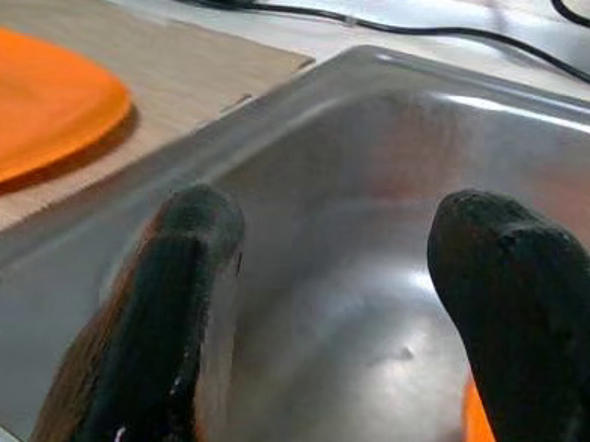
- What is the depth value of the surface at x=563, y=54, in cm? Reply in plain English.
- Along the camera's viewing axis, the surface at x=563, y=54 is 47.4 cm out.
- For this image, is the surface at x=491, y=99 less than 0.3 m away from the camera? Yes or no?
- no
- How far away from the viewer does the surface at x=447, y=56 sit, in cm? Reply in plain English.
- The depth of the surface at x=447, y=56 is 48.9 cm.
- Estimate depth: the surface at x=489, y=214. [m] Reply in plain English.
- Along the camera's viewing axis, the surface at x=489, y=214 is 0.087 m out.
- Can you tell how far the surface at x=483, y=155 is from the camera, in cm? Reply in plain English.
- The surface at x=483, y=155 sits 43.6 cm from the camera.
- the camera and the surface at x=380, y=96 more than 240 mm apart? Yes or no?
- yes
